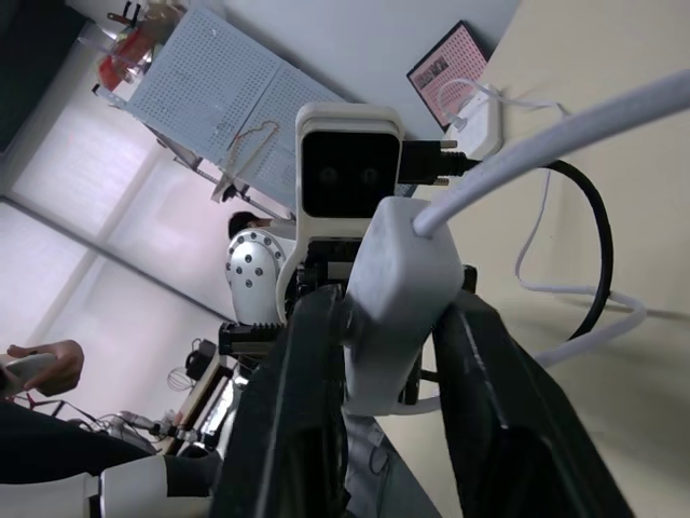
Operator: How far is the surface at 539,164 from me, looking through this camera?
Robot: 7 cm
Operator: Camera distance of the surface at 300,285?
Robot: 19 cm
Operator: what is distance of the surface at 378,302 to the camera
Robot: 8 cm
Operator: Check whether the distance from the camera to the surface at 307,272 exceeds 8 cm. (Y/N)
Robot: Y
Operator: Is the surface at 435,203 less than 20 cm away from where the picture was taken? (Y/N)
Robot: Y
